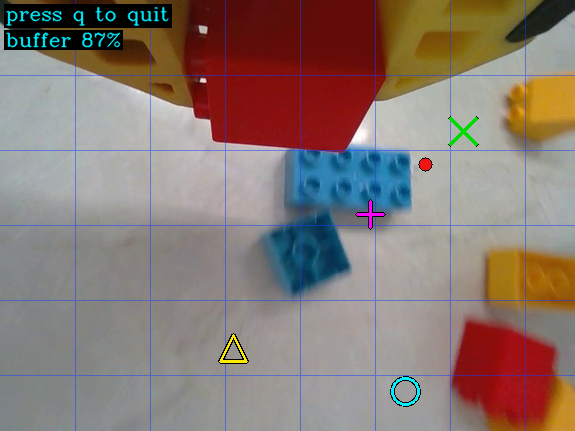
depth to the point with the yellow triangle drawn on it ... 17 centimeters.
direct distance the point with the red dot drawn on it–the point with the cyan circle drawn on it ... 13 centimeters.
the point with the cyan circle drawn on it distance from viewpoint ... 19 centimeters.
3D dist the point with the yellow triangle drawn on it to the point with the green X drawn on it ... 19 centimeters.
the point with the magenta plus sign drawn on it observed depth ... 20 centimeters.
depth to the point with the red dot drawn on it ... 21 centimeters.
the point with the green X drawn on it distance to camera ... 22 centimeters.
